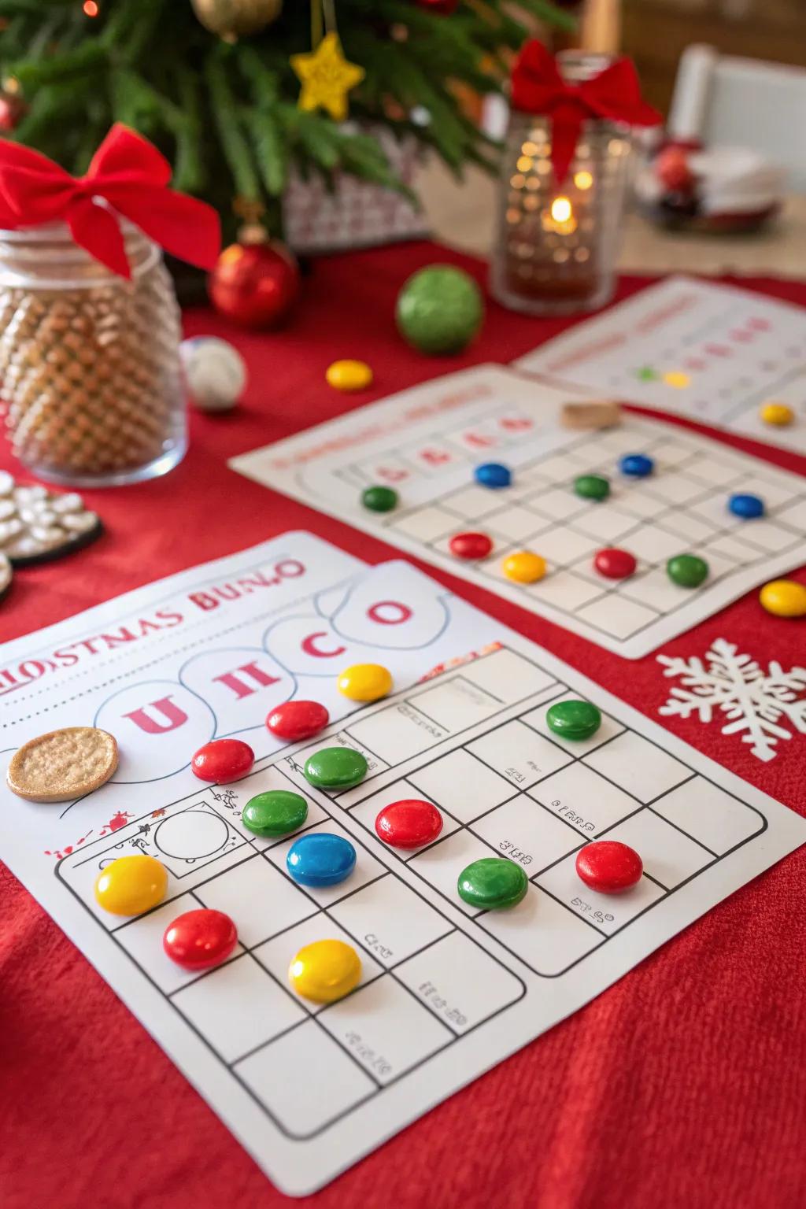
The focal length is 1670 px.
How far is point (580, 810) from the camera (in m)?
0.544
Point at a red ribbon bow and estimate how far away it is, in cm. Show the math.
Location: (575, 99)
Edge pixels: (512, 87), (660, 115)
Span in pixels = sqrt((660 - 512)**2 + (115 - 87)**2) = 151 px
Actual span ~ 7.0 cm
Depth = focal length * actual span / span in pixels = 1670 * 7.0 / 151 = 77.4 cm
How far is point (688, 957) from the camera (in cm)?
51.1
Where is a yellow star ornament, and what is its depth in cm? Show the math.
Location: (327, 78)
Edge pixels: (325, 34), (335, 121)
Span in pixels = sqrt((335 - 325)**2 + (121 - 34)**2) = 88 px
Actual span ~ 4.0 cm
Depth = focal length * actual span / span in pixels = 1670 * 4.0 / 88 = 75.9 cm
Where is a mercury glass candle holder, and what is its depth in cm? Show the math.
Location: (563, 214)
Edge pixels: (544, 313), (582, 54)
Span in pixels = sqrt((582 - 544)**2 + (313 - 54)**2) = 262 px
Actual span ~ 12.9 cm
Depth = focal length * actual span / span in pixels = 1670 * 12.9 / 262 = 82.2 cm
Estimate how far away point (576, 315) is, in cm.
84.4
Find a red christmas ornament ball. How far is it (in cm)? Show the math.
Location: (255, 283)
Edge pixels: (212, 301), (297, 266)
Span in pixels = sqrt((297 - 212)**2 + (301 - 266)**2) = 92 px
Actual span ~ 4.4 cm
Depth = focal length * actual span / span in pixels = 1670 * 4.4 / 92 = 79.9 cm
